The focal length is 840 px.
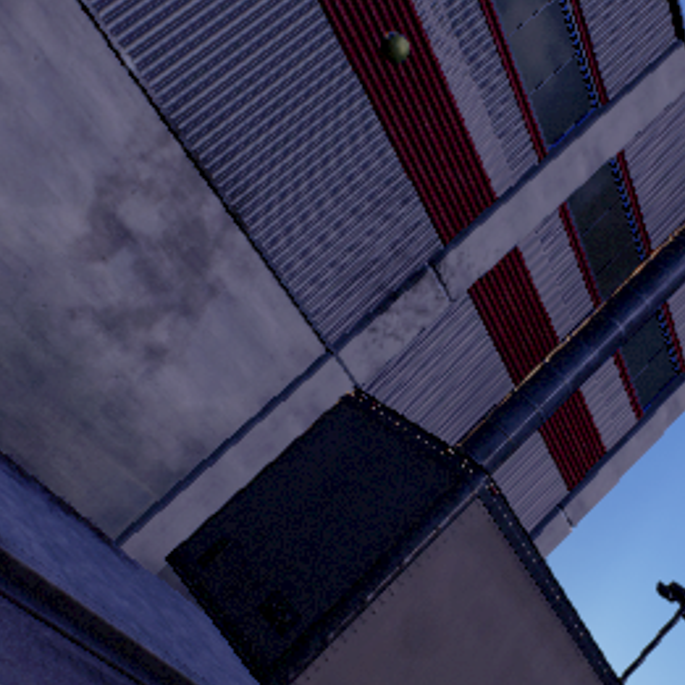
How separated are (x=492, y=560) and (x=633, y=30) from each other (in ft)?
42.4

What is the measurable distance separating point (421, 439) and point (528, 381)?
8333 mm

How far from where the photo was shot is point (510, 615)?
8.72 m

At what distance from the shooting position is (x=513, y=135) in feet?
53.6

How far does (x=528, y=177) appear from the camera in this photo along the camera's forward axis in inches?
655

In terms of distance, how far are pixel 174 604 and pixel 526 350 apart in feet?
29.5

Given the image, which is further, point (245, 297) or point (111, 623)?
point (245, 297)

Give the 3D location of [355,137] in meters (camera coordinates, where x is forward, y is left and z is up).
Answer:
(14.74, -0.36, 3.31)

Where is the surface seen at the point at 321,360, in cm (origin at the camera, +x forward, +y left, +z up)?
(1554, 26, -40)

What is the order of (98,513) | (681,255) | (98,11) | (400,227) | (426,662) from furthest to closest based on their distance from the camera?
(681,255), (400,227), (98,513), (98,11), (426,662)

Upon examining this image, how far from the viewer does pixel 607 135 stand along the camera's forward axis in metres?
17.3

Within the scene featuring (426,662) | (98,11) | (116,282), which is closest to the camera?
(426,662)

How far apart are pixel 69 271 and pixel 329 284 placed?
4233mm

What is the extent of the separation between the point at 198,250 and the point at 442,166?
4756mm

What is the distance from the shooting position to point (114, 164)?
42.7 ft

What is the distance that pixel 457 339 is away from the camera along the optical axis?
17.2 meters

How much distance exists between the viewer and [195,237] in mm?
13898

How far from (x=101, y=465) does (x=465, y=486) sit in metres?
8.02

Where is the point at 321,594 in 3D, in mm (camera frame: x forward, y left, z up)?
(7860, 165, -2404)

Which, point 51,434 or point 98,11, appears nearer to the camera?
point 98,11

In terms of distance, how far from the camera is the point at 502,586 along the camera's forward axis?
28.0 ft

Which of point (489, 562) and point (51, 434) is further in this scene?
point (51, 434)

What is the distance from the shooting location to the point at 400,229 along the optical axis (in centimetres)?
1570
